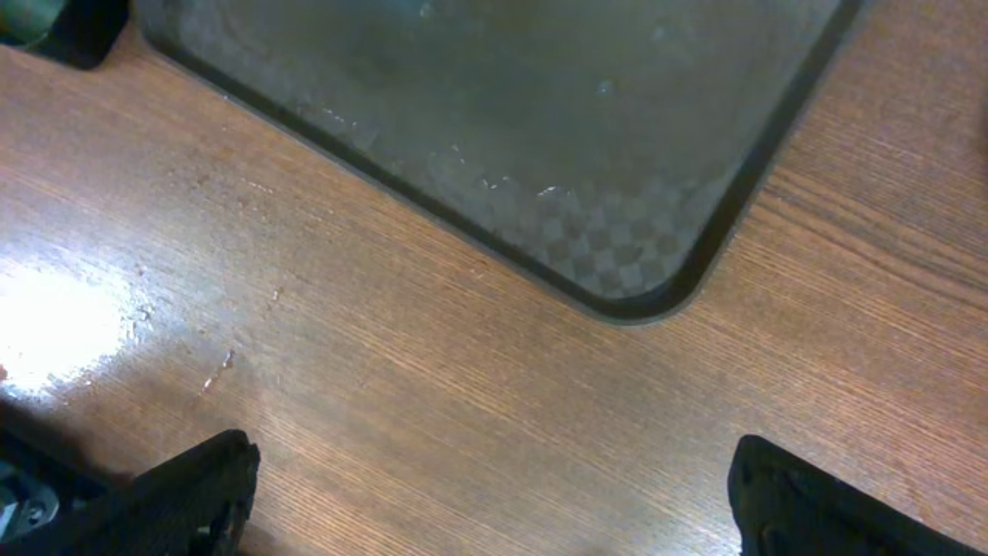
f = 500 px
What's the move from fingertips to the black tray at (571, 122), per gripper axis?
right by 49 mm, up by 29 mm and forward by 249 mm

